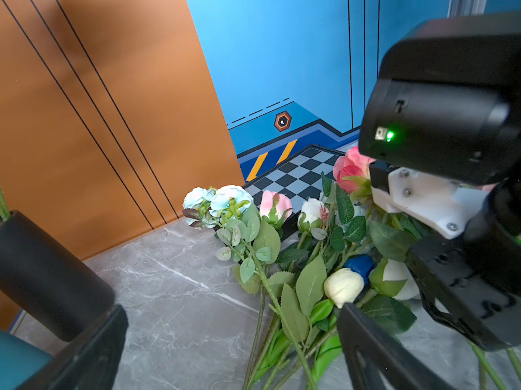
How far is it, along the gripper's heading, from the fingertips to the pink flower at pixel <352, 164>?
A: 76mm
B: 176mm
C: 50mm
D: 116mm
B
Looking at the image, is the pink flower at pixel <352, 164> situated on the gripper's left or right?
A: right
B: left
A
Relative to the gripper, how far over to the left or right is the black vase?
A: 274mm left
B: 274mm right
A
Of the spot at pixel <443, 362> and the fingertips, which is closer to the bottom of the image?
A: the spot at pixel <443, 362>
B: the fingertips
A
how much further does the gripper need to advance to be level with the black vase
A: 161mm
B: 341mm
A
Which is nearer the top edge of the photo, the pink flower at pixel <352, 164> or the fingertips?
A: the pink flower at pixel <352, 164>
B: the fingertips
A
